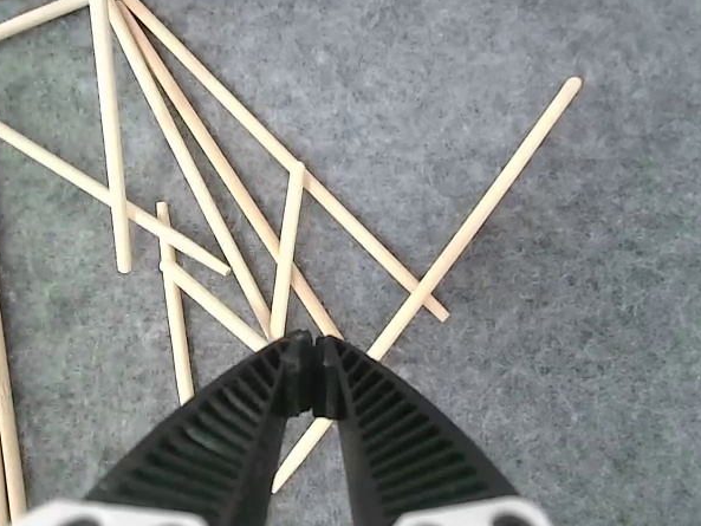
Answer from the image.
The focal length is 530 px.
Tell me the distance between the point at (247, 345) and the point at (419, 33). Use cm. 14.3cm
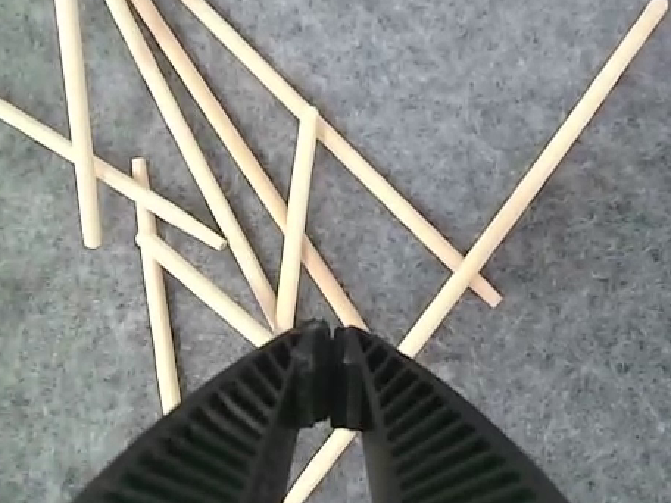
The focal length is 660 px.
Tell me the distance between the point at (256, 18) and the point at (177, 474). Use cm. 16.5cm
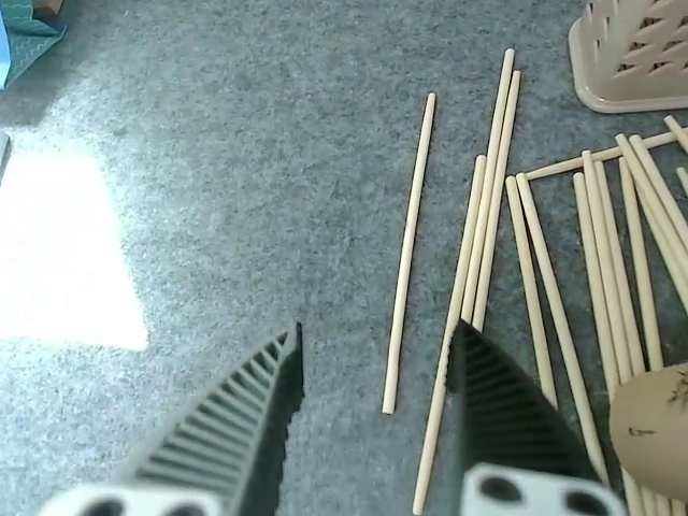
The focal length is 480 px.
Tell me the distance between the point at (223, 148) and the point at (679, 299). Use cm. 27.4cm
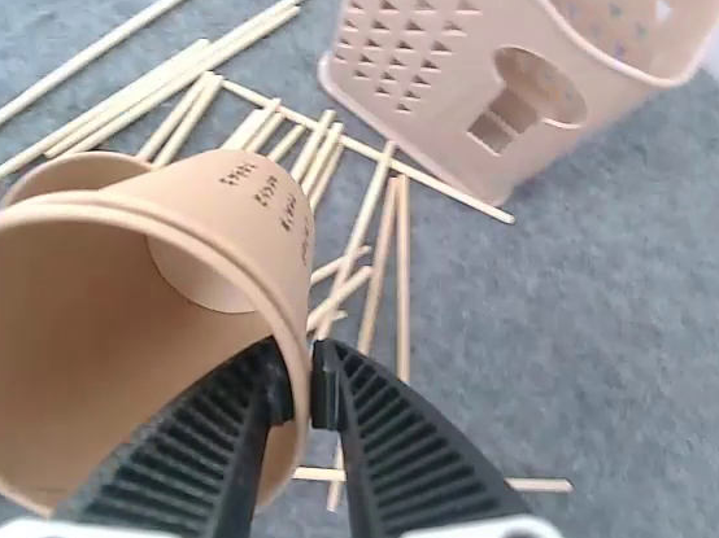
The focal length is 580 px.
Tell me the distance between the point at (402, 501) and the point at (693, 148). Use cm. 42.5cm
